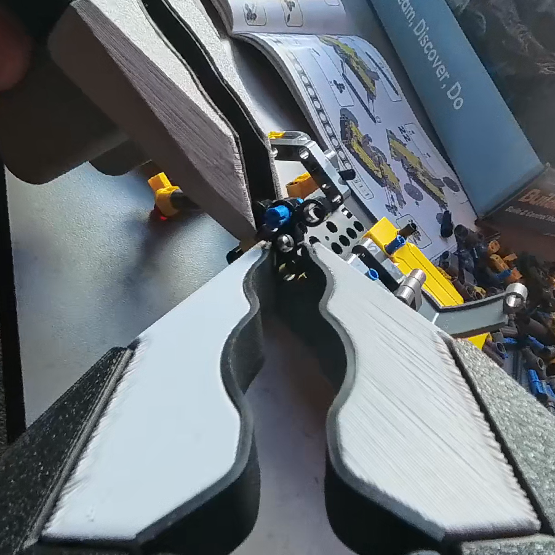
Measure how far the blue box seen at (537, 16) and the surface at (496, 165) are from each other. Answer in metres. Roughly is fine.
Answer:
~0.09 metres
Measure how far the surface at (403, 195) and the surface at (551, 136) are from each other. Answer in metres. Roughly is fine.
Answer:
~0.11 metres
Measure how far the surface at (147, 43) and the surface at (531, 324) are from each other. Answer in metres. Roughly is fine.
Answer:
~0.28 metres
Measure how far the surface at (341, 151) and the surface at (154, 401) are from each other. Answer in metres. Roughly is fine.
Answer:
~0.24 metres
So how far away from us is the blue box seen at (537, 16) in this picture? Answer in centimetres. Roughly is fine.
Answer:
~31 centimetres
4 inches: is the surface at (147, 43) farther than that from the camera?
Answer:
yep
